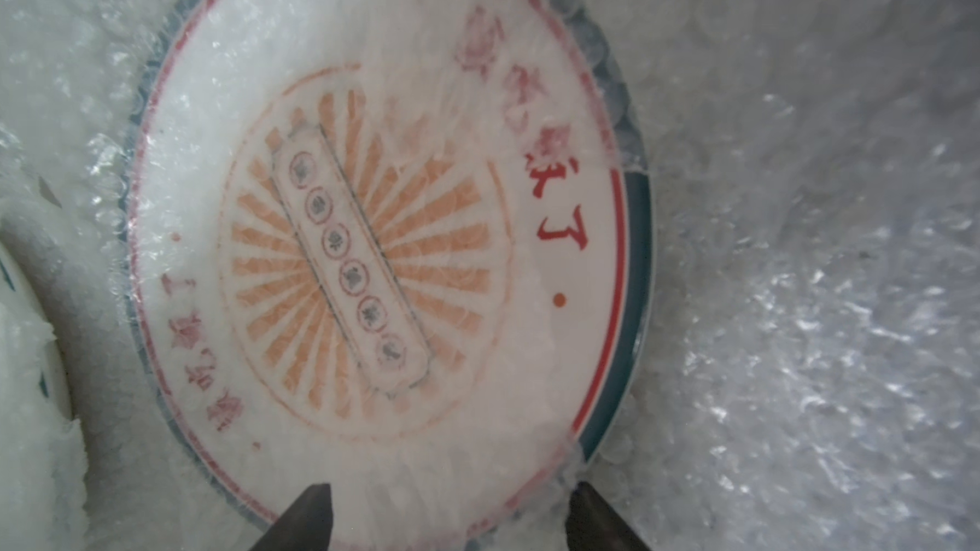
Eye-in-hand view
What's the range from the camera to the sunburst plate near 359,262? Report lengths in cm. Return JSON.
=> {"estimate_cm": 11.6}
What's the range from the camera to the bubble wrap near 791,342? Report lengths in cm. Return JSON.
=> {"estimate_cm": 7.9}
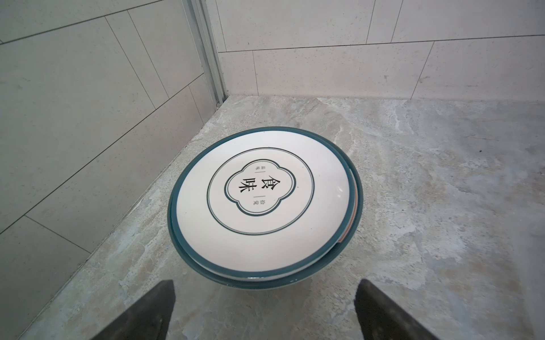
What's the range from the camera to the dinner plates near 262,203? Report lengths in cm. Return JSON.
=> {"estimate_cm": 18.3}
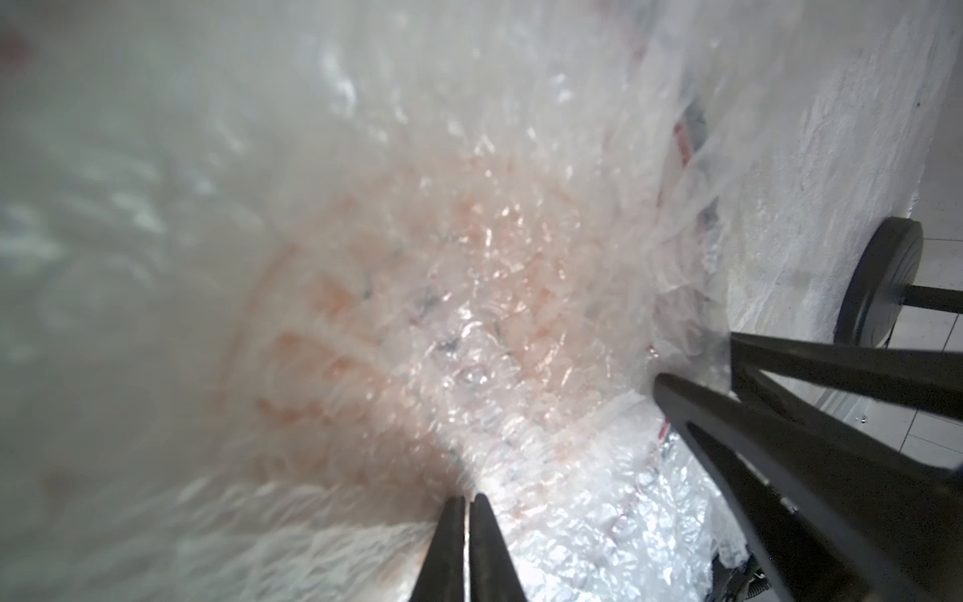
What's the range from the camera to the bubble wrap near 520,313? Report lengths in cm. Return JSON.
=> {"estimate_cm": 8.4}
